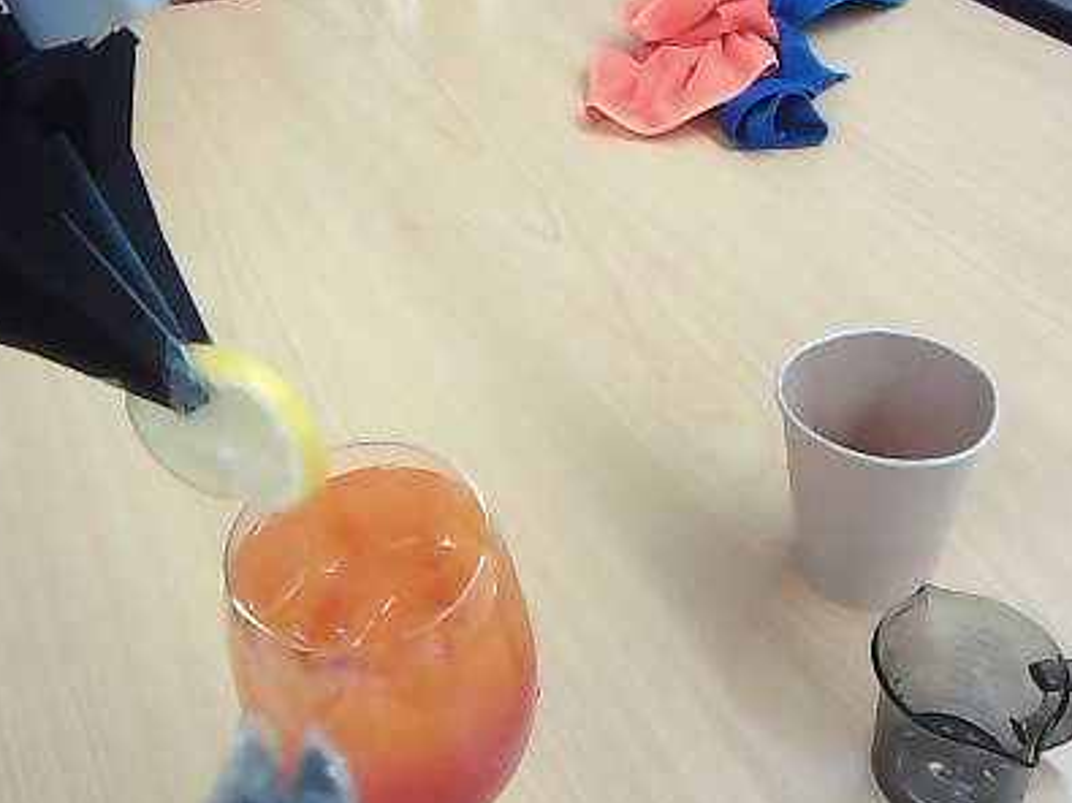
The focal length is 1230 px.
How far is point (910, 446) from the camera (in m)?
0.49
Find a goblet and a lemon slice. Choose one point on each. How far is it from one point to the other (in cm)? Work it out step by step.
Goblet: at (384, 657), depth ≈ 27.6 cm
Lemon slice: at (234, 432), depth ≈ 29.6 cm
Difference across the image ≈ 6.0 cm
Depth difference = 29.6 - 27.6 = 2.0 cm
Straight-line distance = sqrt(difference across the image^2 + depth difference^2) = sqrt(6.0^2 + 2.0^2) = 6.3 cm
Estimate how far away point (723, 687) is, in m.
0.47
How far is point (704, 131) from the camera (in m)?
0.79
